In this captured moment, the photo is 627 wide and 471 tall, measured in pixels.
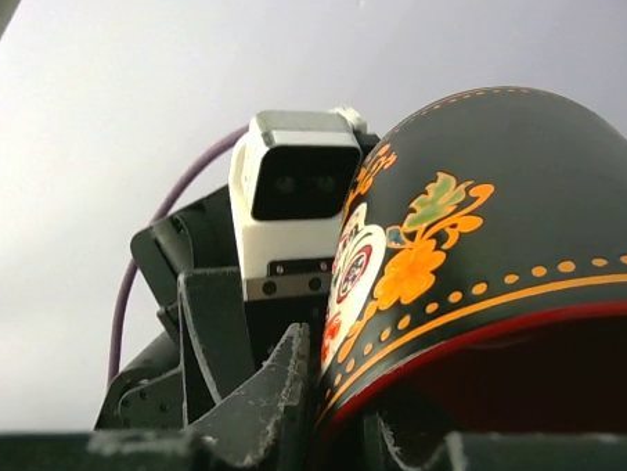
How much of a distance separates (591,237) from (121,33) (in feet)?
2.309

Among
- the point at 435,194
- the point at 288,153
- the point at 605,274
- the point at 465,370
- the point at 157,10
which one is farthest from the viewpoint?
the point at 157,10

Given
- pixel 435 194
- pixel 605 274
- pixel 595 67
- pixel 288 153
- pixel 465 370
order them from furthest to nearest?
pixel 595 67, pixel 288 153, pixel 465 370, pixel 435 194, pixel 605 274

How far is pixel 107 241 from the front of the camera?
71.6cm

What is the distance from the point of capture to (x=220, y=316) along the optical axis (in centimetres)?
19.7

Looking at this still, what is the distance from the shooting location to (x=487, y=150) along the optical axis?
0.367ft

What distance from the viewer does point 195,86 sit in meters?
0.679

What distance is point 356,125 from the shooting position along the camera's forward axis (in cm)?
22.1

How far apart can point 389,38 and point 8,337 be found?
2.090 ft

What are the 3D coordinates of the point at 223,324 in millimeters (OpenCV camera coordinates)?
(-32, 32, 195)

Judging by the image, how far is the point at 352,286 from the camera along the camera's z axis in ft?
0.372

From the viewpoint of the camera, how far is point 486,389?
15.4 centimetres

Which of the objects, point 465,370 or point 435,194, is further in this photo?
point 465,370

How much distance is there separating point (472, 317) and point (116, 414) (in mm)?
287

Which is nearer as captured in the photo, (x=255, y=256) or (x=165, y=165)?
(x=255, y=256)

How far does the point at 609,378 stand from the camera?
142mm

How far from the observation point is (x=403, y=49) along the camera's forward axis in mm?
649

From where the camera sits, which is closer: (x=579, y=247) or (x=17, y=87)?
(x=579, y=247)

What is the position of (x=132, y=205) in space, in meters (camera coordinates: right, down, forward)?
(-0.231, -0.037, 0.706)

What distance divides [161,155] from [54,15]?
0.682 ft

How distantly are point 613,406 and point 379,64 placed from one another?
1.868ft

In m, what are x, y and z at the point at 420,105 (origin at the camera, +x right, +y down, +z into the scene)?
(0.128, -0.155, 0.656)

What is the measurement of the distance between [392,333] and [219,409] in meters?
0.032
